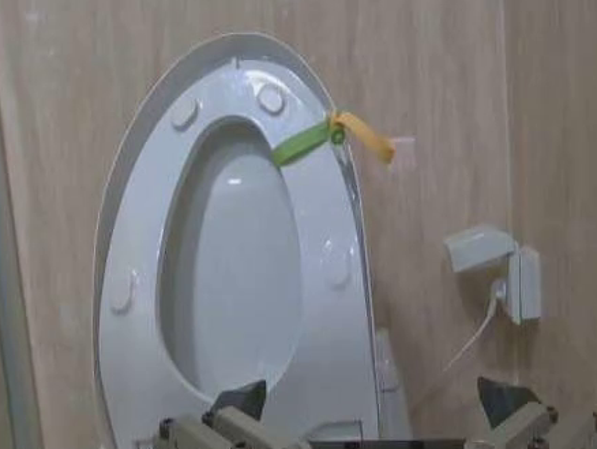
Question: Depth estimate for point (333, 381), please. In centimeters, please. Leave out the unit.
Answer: 56.5

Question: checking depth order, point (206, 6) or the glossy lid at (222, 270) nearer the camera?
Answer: glossy lid at (222, 270)

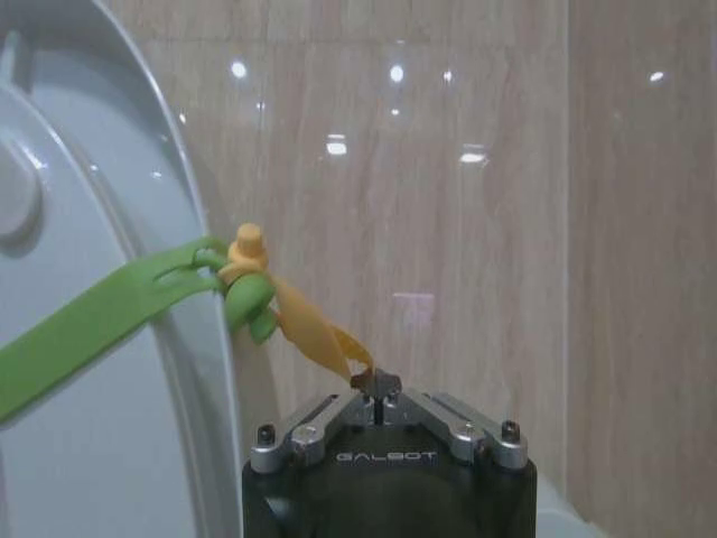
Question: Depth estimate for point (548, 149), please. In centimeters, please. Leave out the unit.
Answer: 61.9

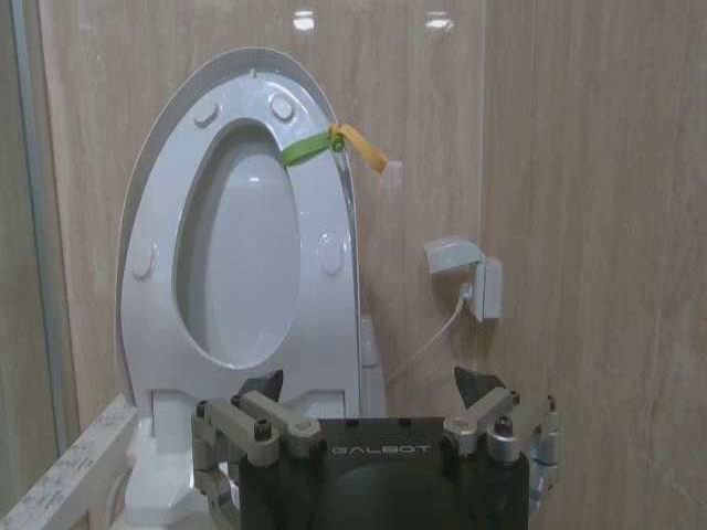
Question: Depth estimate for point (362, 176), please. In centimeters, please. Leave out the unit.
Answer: 88.1

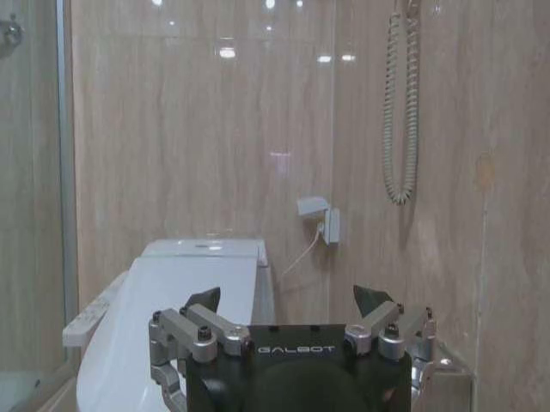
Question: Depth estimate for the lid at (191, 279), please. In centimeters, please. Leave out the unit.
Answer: 78.7

